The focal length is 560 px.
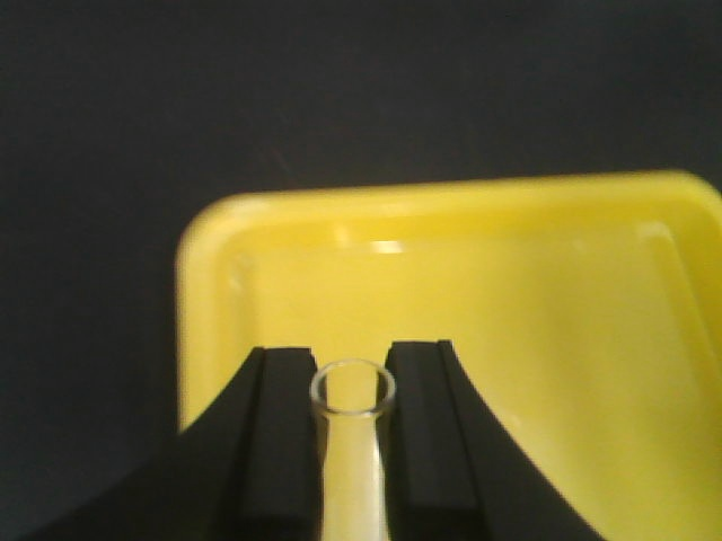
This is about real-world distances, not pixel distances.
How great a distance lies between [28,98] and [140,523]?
313 millimetres

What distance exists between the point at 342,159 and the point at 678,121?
0.252 meters

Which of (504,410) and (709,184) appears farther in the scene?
(709,184)

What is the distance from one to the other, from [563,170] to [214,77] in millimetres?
229

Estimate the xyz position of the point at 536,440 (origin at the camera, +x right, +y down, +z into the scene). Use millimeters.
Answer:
(102, 105, 305)

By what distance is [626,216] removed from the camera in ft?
1.167

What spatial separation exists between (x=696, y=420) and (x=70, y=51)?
0.424m

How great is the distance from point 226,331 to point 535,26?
0.309 m

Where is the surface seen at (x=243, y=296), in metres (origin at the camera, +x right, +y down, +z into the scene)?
(-0.055, 0.025, 0.290)

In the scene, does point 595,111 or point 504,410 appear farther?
point 595,111

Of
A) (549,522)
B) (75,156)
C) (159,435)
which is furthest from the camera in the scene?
(75,156)

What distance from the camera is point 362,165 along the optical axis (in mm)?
337

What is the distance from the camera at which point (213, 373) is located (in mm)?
254

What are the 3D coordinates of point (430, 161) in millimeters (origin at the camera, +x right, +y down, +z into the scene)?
(51, -54, 347)

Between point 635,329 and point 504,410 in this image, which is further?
point 635,329

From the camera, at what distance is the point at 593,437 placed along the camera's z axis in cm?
31.3

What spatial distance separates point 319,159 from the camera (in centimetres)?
33.2

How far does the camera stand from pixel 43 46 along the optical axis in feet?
1.051

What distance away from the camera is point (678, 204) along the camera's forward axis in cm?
35.1

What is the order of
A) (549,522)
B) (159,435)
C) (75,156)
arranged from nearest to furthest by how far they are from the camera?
(549,522) < (159,435) < (75,156)

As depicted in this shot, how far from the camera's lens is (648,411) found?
1.063 ft

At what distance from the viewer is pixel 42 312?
27.5 centimetres

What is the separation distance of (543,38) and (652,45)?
0.092 m
